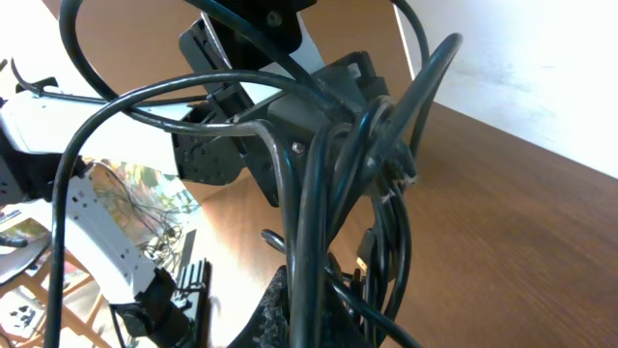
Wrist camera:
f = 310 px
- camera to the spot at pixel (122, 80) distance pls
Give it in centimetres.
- Roughly 83.0 centimetres.
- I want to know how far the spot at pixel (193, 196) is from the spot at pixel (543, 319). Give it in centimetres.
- Straight line: 97.6 centimetres.
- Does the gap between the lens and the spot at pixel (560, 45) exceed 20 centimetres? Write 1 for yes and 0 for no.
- 1
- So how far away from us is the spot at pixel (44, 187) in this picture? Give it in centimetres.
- Close to 35.3 centimetres.
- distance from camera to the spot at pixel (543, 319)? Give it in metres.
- The depth is 0.377 metres.
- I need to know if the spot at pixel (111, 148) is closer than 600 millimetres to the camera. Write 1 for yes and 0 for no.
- 1
